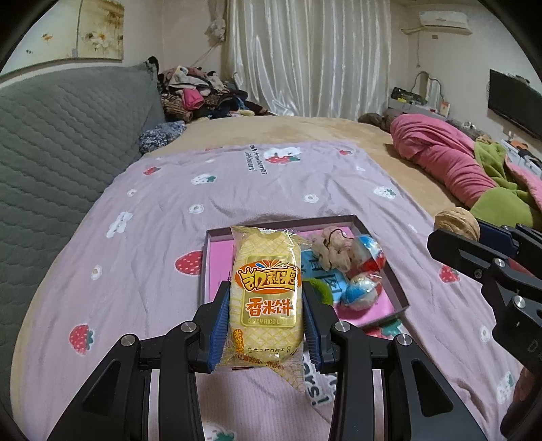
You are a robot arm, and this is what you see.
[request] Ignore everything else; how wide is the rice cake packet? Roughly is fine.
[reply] To fit around the rice cake packet, the fingers should spread 37 mm.
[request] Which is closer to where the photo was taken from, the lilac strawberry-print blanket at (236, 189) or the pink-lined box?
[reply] In this photo, of the lilac strawberry-print blanket and the pink-lined box, the one closer to the camera is the pink-lined box.
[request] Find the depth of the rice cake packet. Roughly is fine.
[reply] Seen from the camera, the rice cake packet lies at a depth of 102 mm.
